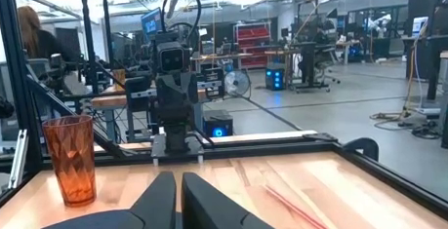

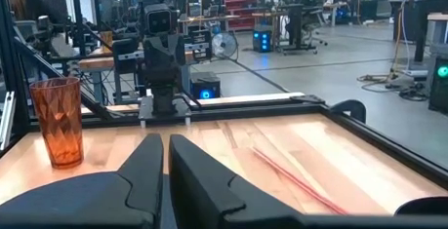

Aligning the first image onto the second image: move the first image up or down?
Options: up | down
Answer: up
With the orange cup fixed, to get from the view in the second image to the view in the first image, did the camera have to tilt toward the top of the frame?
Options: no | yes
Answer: yes
